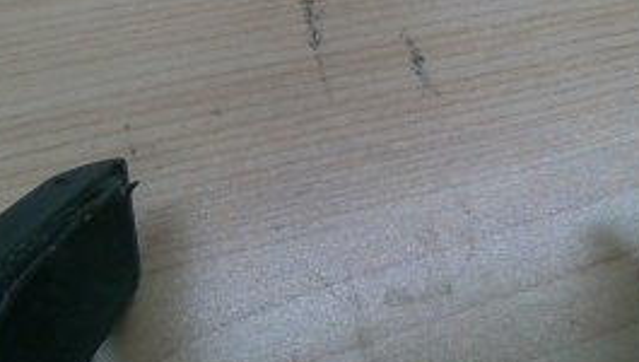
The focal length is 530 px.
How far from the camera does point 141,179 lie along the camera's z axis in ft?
0.352

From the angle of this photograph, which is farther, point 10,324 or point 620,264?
point 620,264

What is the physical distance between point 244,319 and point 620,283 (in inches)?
2.71

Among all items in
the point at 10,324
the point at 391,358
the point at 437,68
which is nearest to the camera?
the point at 10,324

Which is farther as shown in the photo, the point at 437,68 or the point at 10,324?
the point at 437,68

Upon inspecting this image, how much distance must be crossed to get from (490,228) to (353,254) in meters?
0.027

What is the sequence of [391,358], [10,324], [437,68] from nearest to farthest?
[10,324] < [391,358] < [437,68]

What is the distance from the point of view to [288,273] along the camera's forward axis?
0.099m

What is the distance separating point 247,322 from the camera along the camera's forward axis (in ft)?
0.314

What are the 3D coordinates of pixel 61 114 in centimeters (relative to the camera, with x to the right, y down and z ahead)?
(-5.6, -1.4, 11.4)

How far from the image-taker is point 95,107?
0.375 ft

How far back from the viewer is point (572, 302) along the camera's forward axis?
0.094 metres

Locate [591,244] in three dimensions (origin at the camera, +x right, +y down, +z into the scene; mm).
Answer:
(51, 12, 98)

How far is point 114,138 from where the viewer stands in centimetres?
11.1

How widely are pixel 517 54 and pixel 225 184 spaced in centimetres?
7.0

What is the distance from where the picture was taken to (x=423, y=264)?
0.322 ft

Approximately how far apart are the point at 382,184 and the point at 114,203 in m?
0.050

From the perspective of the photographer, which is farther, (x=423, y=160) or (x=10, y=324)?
(x=423, y=160)

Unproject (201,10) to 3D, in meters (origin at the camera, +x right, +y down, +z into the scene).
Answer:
(-0.028, -0.041, 0.123)

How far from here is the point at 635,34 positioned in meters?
0.116

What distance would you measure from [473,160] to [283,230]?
4.1 centimetres

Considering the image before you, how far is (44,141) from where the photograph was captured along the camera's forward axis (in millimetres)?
112

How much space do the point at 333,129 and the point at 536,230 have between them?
45 mm
